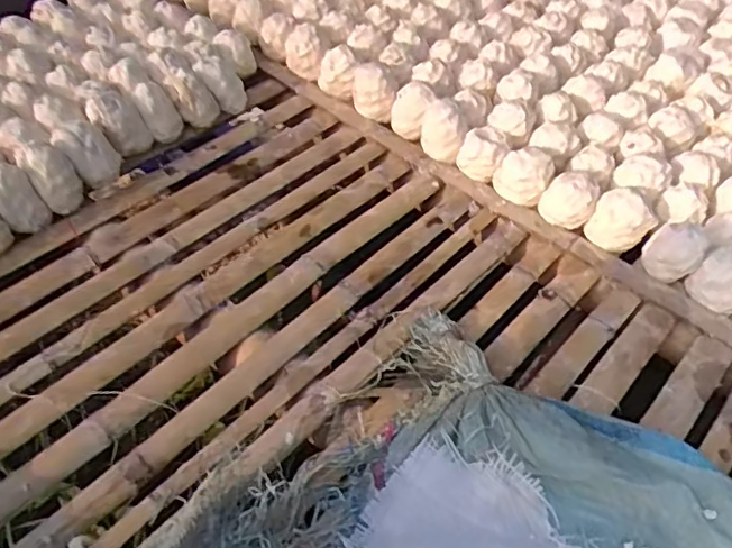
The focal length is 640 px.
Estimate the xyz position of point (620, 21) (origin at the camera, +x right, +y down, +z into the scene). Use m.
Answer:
(0.512, -0.508, 1.291)

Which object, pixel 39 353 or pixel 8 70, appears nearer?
pixel 39 353

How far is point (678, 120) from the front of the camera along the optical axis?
1062 mm

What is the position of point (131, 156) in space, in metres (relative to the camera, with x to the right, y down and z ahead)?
(-0.355, -0.178, 0.971)

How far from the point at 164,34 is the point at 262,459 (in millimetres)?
733

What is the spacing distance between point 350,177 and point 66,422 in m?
0.553

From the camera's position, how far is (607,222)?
0.940 metres

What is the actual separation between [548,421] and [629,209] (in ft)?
1.184

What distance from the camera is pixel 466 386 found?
765mm

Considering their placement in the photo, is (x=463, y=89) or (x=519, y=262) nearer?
(x=519, y=262)

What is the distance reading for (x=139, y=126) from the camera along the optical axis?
964mm

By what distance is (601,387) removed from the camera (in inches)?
32.62

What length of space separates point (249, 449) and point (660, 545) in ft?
1.494

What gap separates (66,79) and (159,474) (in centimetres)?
60.9

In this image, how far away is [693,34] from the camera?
1.281 meters

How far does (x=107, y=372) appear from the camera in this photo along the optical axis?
757 mm

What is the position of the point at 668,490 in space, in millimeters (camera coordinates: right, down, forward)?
(335, 239, 709)

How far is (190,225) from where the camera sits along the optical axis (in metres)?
0.918

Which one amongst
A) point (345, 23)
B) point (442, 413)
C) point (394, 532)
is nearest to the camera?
point (394, 532)

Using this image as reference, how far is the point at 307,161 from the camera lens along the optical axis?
40.93 inches

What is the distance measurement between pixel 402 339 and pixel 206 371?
0.250m

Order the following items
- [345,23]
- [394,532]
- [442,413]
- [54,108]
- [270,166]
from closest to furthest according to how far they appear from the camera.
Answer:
[394,532], [442,413], [54,108], [270,166], [345,23]

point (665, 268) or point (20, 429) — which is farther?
point (665, 268)
